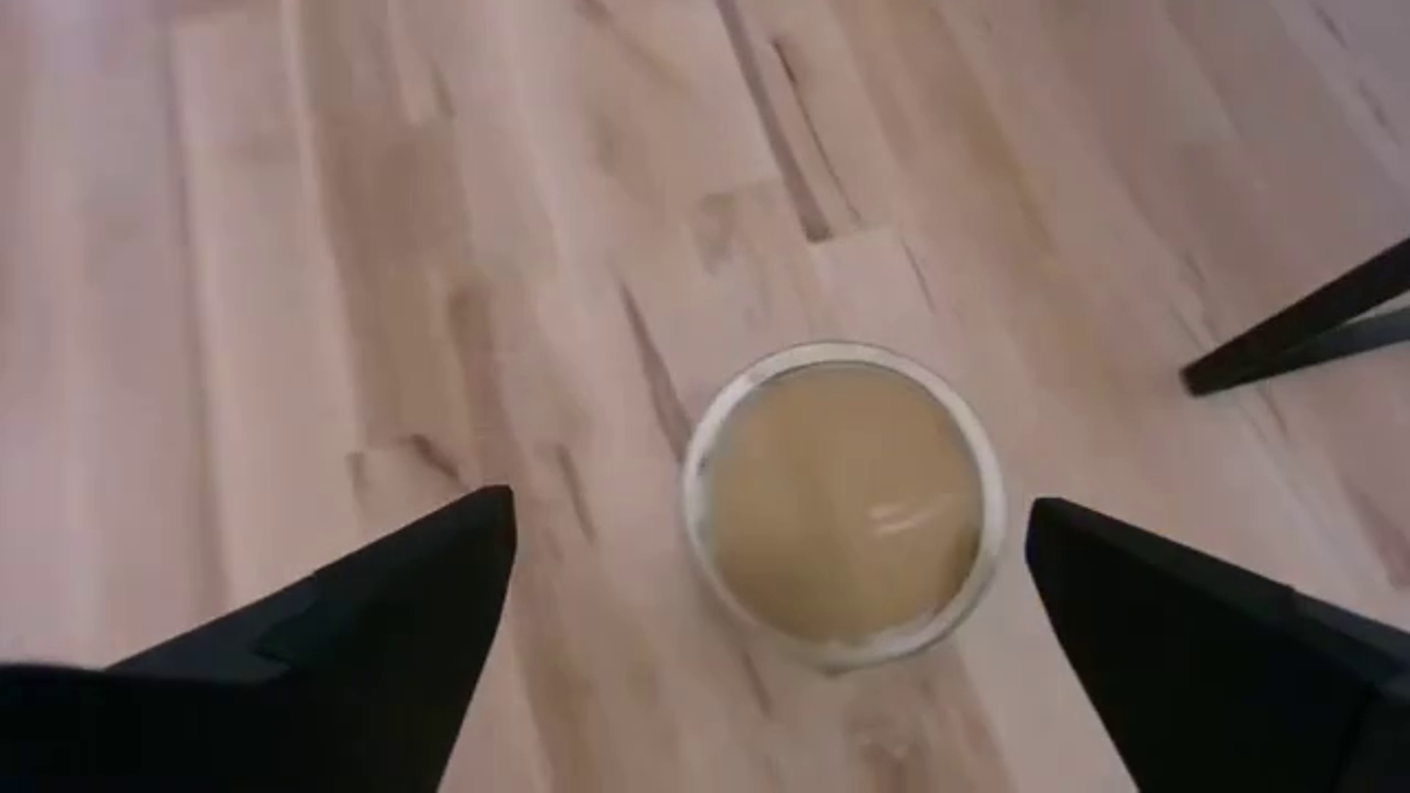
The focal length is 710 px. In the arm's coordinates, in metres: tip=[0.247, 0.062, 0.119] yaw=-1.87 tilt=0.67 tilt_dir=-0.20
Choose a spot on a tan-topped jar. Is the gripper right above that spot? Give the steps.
Tan-topped jar: at (844, 496)
Spot straight below the gripper: (774, 536)
Gap right in the image ≈ 0.012 m
Gap up in the image ≈ 0.007 m
Image right, in the arm's axes = (cos(yaw), sin(yaw)) = (cos(-1.87), sin(-1.87)) = (-0.295, -0.956)
Image up, in the arm's axes = (-sin(yaw), cos(yaw)) = (0.956, -0.295)
Move = gap right × image right + gap up × image up = 0.012 × (-0.295, -0.956) + 0.007 × (0.956, -0.295) = (0.003, -0.014) m
Target = tip + move = (0.247, 0.062) + (0.003, -0.014) = (0.250, 0.048) m
Length of the move = √(0.003² + (-0.014)²) = 0.014 m
Lined up (within 0.02 m)? 0.014 < 0.02, so yes
